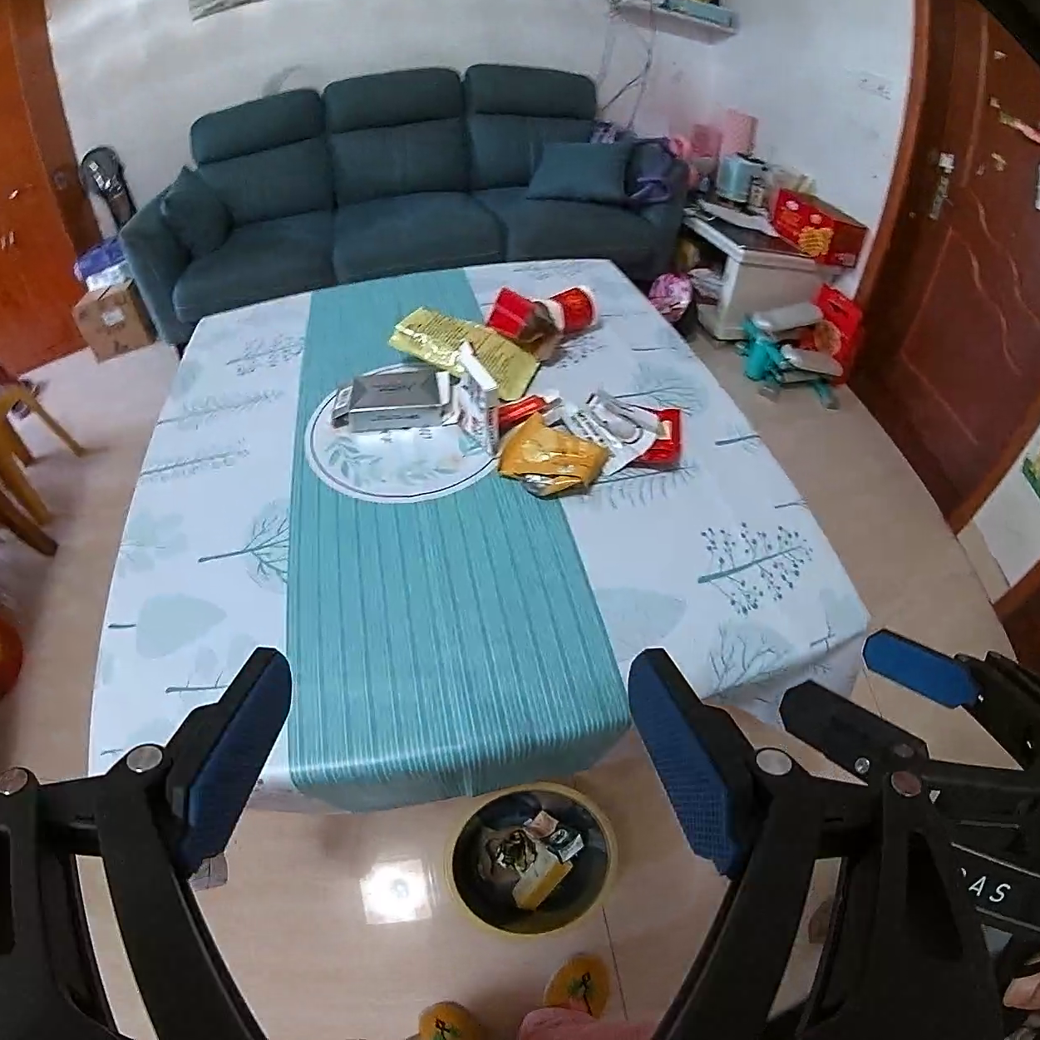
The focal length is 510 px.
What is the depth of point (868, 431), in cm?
143.0
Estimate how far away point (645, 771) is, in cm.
85.4
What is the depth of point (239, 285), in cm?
148.1
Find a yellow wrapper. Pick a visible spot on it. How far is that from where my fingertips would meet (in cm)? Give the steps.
Where the fingertips would meet: pixel (453, 655), depth: about 13.1 cm
Yellow wrapper: pixel (430, 336), depth: about 51.4 cm
Ahead = object depth - fingertip depth = 51.4 - 13.1 = 38.3 cm
Right of the fingertips: about -2.5 cm
Down from the fingertips: about -23.0 cm
Distance = sqrt(ahead^2 + right^2 + down^2) = sqrt(38.3^2 + (-2.5)^2 + (-23.0)^2) = 44.7 cm
